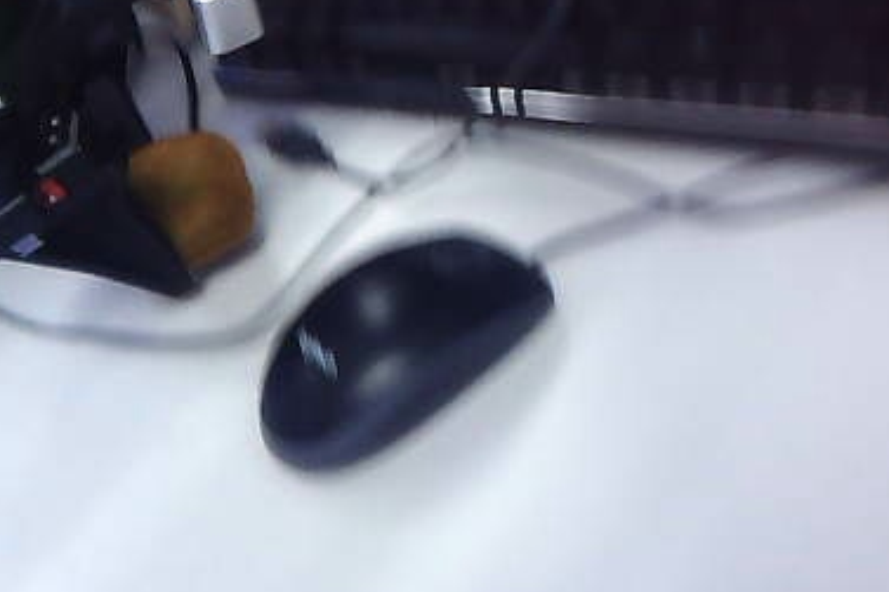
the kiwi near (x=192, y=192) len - 0.057 m
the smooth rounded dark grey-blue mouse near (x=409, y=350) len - 0.105 m
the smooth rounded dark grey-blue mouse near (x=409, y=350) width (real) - 0.056 m
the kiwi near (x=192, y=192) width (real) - 0.039 m
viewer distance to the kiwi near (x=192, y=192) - 0.411 m
